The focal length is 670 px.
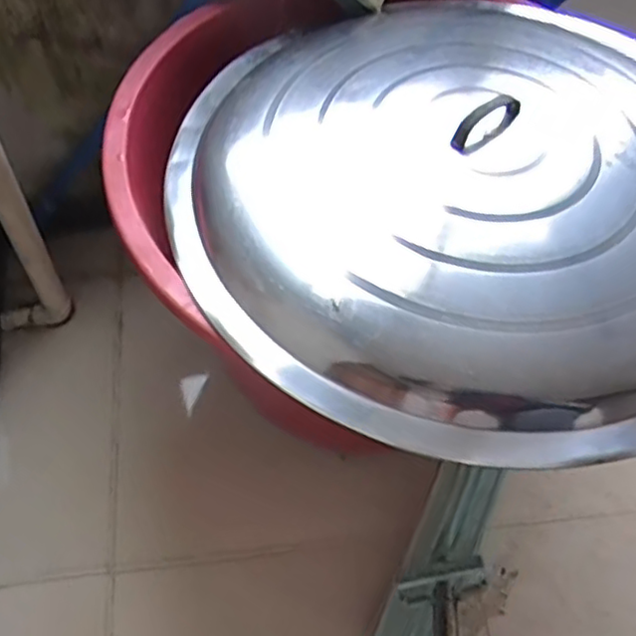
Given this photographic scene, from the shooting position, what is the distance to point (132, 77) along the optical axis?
2.925 feet

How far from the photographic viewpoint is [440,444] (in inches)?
25.02

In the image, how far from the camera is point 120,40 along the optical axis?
3.519 feet

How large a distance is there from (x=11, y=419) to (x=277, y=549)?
564 millimetres

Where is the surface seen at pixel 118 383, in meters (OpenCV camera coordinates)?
(-0.411, 0.135, 1.374)

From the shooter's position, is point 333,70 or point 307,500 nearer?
point 333,70

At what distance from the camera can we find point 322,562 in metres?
1.15

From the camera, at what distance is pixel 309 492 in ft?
3.86

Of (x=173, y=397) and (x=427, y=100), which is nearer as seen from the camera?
(x=427, y=100)

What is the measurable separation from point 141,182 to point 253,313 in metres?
0.24

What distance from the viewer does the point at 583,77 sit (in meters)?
0.86

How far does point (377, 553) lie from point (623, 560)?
0.42 meters

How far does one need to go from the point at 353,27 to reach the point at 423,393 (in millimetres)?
579

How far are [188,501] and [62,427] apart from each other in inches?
11.80

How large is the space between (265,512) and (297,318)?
1.903ft

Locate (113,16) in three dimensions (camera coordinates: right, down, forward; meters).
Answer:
(-0.329, -0.485, 1.038)

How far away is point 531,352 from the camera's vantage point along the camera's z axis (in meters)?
0.67

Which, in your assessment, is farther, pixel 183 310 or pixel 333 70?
pixel 333 70

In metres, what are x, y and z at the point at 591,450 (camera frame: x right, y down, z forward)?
(0.253, 0.122, 0.639)

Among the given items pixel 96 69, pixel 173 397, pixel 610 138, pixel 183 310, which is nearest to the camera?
pixel 183 310

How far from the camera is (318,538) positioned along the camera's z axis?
3.794 feet

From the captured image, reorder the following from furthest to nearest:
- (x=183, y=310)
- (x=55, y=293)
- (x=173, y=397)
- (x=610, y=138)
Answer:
(x=173, y=397), (x=55, y=293), (x=610, y=138), (x=183, y=310)

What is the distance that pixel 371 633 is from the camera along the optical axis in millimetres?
1105
